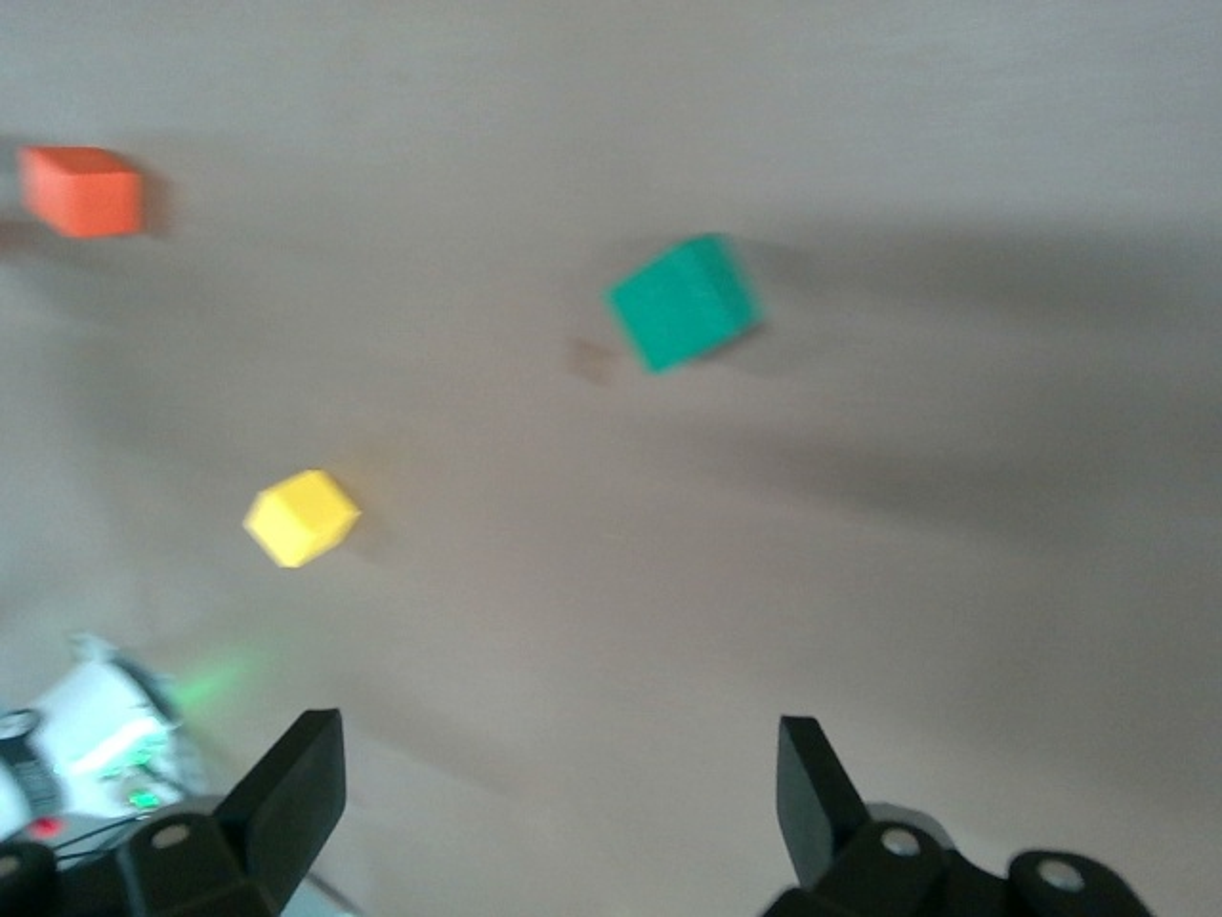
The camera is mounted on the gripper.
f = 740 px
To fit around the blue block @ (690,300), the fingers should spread 6.4 centimetres.
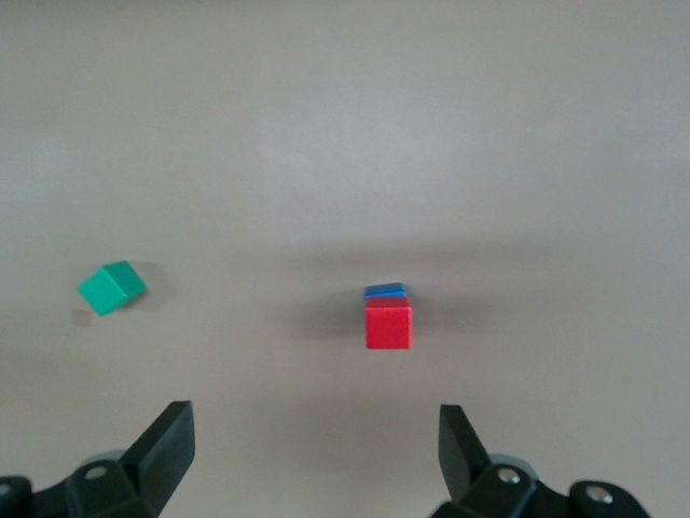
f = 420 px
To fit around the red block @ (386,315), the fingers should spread 4.9 centimetres.
